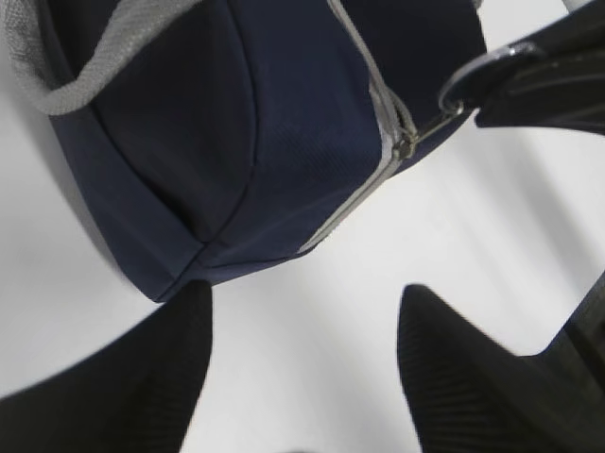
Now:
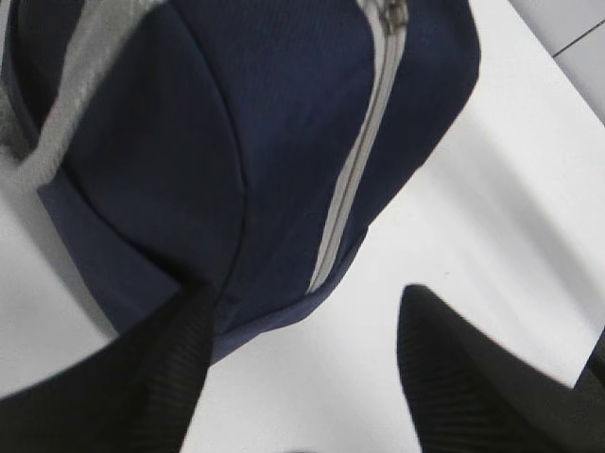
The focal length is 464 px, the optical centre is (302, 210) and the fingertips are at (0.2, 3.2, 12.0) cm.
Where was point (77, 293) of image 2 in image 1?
[80, 213]
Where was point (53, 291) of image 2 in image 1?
[57, 208]
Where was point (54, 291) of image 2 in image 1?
[58, 208]
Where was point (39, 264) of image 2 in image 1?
[46, 182]
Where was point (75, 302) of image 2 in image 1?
[76, 221]
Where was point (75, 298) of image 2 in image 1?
[76, 218]
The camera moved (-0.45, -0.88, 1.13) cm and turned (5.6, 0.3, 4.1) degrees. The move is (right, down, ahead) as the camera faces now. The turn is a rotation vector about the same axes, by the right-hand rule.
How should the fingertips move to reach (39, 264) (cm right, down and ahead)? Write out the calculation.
Same point in image 1: (46, 182)
Lens distortion: small
With the camera's turn undone = (46, 182) rotated by (-5.6, -0.3, -4.1) degrees = (43, 246)
Parallax in y = 246 − 264 = -18 px
Pixels from centre = 246 − 210 = 36 px
Depth = (focal length × move down − pixels from centre × move ahead) ÷ parallax = (464 × (-0.88) − 36 × 1.13) ÷ (-18) = (-408.32 − 40.68) ÷ (-18) = -449 ÷ (-18) = 24.9 cm
Right of the camera = (x − centre x) × depth ÷ focal length = (39 − 302) × 24.9 ÷ 464 = -14.1 cm
Down from the camera = (y − centre y) × depth ÷ focal length = (264 − 210) × 24.9 ÷ 464 = 2.9 cm
From the fingertips = (right, down, depth) − fingertips = (-14.1, 2.9, 24.9) − (0.2, 3.2, 12.0) = (-14.3, -0.3, 12.9) cm
Between the fingers? no
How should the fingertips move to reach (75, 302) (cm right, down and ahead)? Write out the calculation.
Same point in image 1: (76, 221)
Lens distortion: small
With the camera's turn undone = (76, 221) rotated by (-5.6, -0.3, -4.1) degrees = (74, 283)
Parallax in y = 283 − 302 = -19 px
Pixels from centre = 283 − 210 = 73 px
Depth = (focal length × move down − pixels from centre × move ahead) ÷ parallax = (464 × (-0.88) − 73 × 1.13) ÷ (-19) = (-408.32 − 82.49) ÷ (-19) = -490.81 ÷ (-19) = 25.8 cm
Right of the camera = (x − centre x) × depth ÷ focal length = (75 − 302) × 25.8 ÷ 464 = -12.6 cm
Down from the camera = (y − centre y) × depth ÷ focal length = (302 − 210) × 25.8 ÷ 464 = 5.1 cm
From the fingertips = (right, down, depth) − fingertips = (-12.6, 5.1, 25.8) − (0.2, 3.2, 12.0) = (-12.8, 1.9, 13.8) cm
Between the fingers? no
